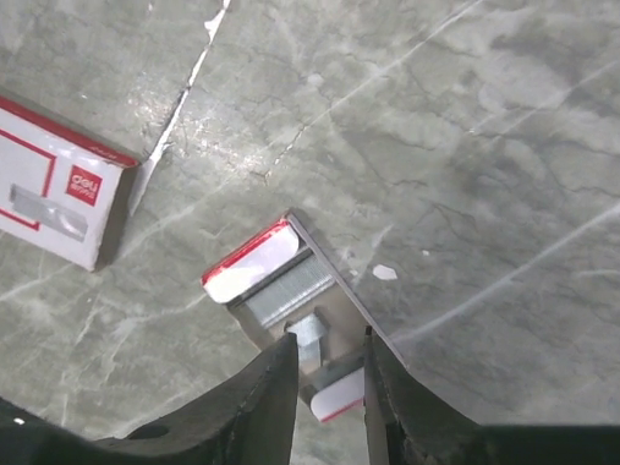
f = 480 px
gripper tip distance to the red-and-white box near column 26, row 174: 109 mm
